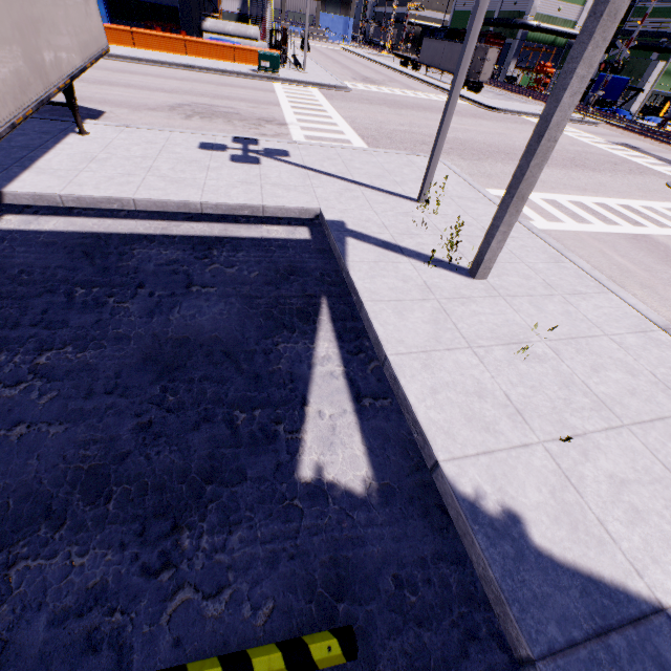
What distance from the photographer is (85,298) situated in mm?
5297

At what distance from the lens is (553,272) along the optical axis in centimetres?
665

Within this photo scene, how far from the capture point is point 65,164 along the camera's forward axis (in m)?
7.34

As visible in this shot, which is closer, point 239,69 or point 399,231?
point 399,231

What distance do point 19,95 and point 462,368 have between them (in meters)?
9.00

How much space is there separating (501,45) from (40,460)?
67045 mm

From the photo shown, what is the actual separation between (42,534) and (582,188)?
17192 millimetres

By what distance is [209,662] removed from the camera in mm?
2723

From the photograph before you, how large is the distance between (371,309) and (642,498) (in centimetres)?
359

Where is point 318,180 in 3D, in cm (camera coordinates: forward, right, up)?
(870, -45, 401)

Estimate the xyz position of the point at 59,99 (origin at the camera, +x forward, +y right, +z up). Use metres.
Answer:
(12.09, -9.96, 8.52)

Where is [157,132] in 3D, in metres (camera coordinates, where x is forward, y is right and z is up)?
(9.88, -5.23, 5.97)

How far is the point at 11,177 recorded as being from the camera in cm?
653

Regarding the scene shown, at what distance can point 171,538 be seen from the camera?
131 inches

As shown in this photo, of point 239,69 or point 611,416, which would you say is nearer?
point 611,416

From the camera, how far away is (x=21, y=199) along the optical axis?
627 centimetres

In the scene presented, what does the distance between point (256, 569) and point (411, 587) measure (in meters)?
1.54

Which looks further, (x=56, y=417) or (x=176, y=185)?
(x=176, y=185)

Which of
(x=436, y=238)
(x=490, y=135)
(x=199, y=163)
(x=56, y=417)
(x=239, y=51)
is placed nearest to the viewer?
(x=56, y=417)

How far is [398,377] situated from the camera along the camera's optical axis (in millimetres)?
4039

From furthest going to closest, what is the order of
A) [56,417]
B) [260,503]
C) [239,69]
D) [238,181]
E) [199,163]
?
[239,69], [199,163], [238,181], [56,417], [260,503]

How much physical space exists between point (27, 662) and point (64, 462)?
1639mm

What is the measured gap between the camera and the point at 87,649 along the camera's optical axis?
8.94 feet
